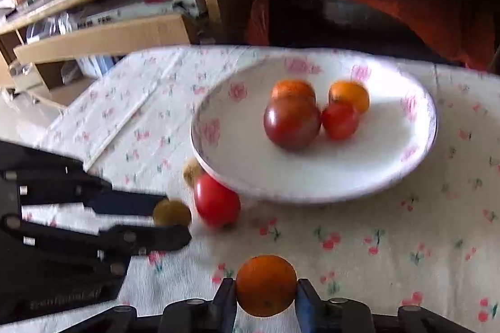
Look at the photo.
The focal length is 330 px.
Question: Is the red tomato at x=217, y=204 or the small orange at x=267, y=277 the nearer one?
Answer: The small orange sits closer.

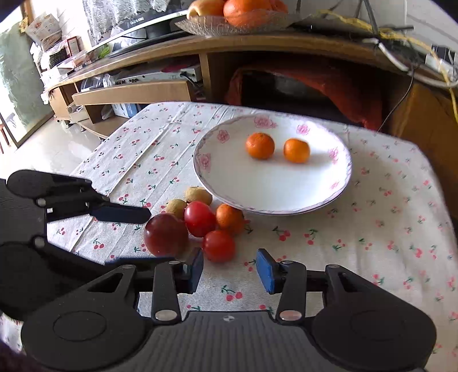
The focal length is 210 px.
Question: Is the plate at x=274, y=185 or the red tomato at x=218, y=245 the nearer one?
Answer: The red tomato sits closer.

